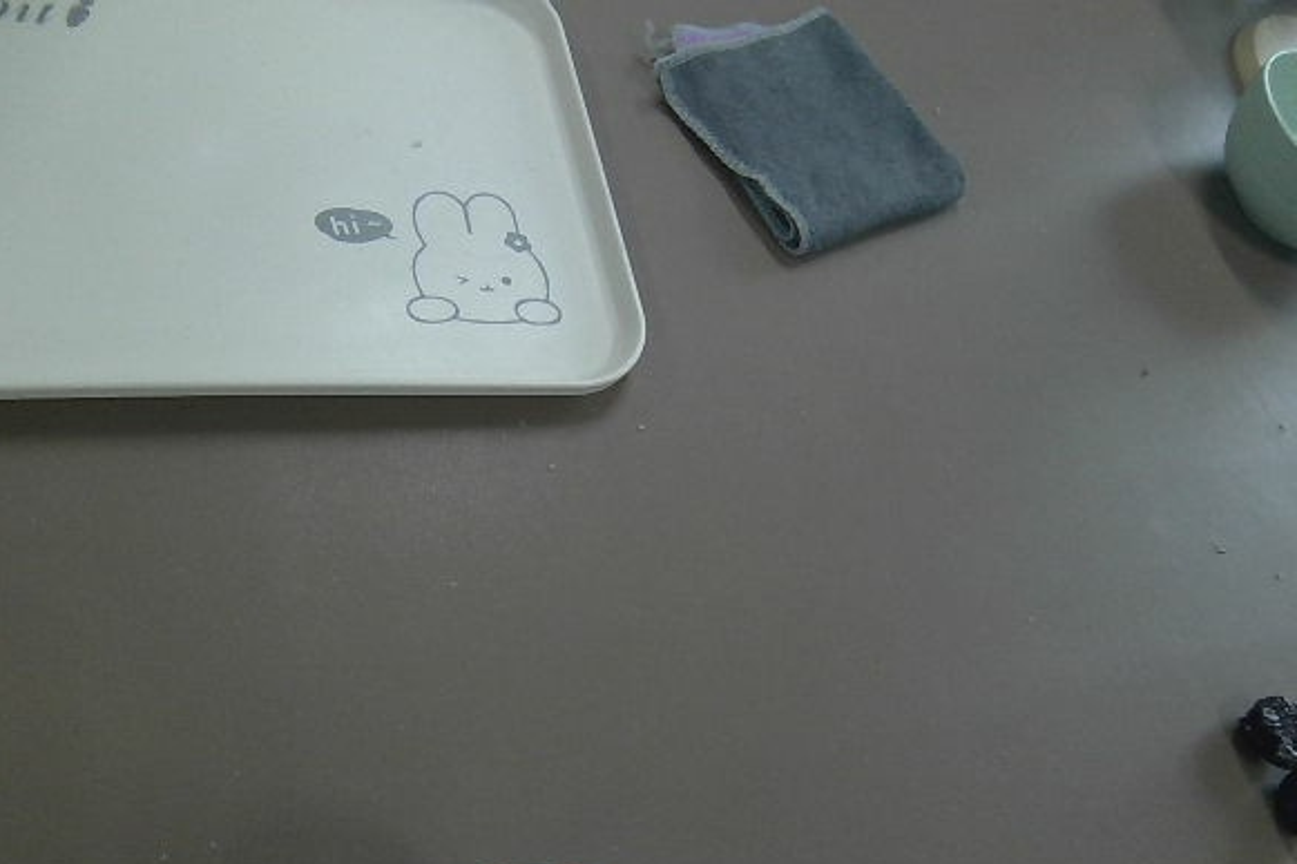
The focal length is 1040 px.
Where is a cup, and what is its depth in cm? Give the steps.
Location: (1264, 121)
Opposite edges: (1261, 70), (1261, 228)
Apparent size = 228 − 70 = 158 px
True size ≈ 8.6 cm
Depth = focal length × true size / apparent size = 1040 × 8.6 / 158 = 56.6 cm
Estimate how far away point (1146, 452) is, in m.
0.479
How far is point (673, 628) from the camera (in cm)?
35.9
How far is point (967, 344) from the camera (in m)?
0.471
